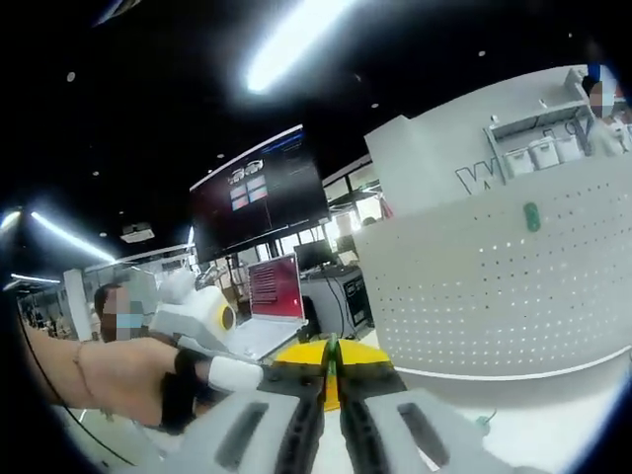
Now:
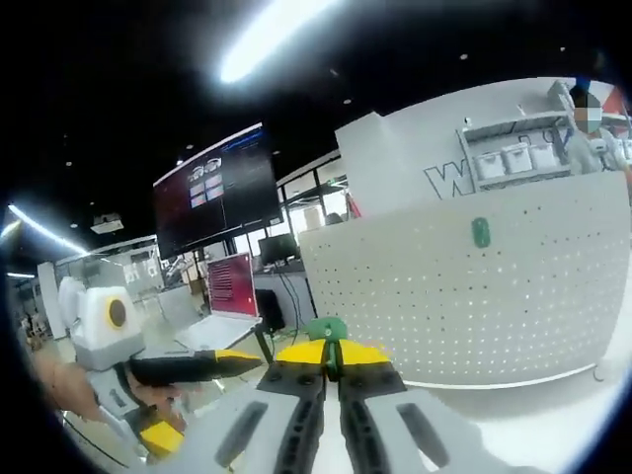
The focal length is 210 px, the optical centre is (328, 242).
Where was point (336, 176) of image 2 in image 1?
[368, 181]
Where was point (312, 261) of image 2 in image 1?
[367, 256]
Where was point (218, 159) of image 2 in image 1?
[259, 161]
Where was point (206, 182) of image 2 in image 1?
[248, 184]
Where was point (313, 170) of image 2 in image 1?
[345, 176]
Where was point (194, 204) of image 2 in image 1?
[235, 207]
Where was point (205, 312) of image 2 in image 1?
[240, 318]
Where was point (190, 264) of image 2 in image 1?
[223, 271]
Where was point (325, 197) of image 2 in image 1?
[358, 202]
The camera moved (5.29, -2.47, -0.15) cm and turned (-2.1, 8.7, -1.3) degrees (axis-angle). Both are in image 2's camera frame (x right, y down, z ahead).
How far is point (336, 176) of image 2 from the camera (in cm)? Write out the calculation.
In image 1: (368, 181)
Lens distortion: small
With the camera's turn undone = (368, 181) rotated by (2.1, -8.7, 1.3) degrees = (337, 174)
Parallax in y = 174 − 176 = -2 px, too small to triangulate
Depth by eye ≈ 403.5 cm
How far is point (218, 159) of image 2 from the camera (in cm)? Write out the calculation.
In image 1: (259, 161)
Lens distortion: too large to triangulate
Depth by eye ≈ 62.0 cm
